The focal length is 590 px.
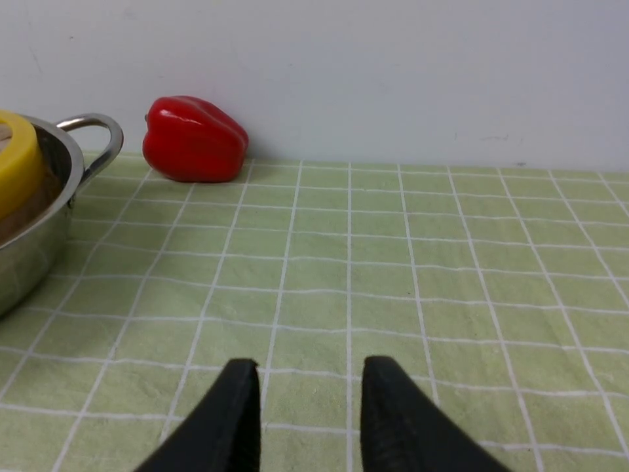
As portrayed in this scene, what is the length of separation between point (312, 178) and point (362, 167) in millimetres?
47

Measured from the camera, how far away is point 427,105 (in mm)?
498

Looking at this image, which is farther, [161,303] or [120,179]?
[120,179]

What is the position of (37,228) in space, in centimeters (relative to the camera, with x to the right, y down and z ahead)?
(-13.1, -0.4, 27.4)

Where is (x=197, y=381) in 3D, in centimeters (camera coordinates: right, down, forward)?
(-5.4, 6.8, 27.3)

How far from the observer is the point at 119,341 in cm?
29.6

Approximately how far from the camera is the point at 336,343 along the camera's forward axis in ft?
0.998

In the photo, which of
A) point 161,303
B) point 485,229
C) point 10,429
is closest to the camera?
point 10,429

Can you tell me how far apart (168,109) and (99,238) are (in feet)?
0.381

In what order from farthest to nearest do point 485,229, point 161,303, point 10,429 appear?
point 485,229, point 161,303, point 10,429

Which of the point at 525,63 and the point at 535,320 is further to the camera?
the point at 525,63

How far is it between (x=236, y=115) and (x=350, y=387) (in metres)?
0.307

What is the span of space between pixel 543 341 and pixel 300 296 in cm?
13.0

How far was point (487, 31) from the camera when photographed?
0.461 metres

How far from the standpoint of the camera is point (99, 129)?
1.746 feet

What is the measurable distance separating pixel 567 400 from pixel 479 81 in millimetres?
285

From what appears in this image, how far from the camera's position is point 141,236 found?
0.393 meters

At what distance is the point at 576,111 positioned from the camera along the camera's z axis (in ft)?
1.622

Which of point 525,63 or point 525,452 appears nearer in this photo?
point 525,452

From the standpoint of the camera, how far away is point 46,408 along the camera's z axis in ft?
0.836

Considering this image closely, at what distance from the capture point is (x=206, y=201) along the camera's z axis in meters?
0.442

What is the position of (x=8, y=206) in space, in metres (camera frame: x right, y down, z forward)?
(-0.150, -0.015, 0.284)

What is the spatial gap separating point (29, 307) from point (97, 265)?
0.051m
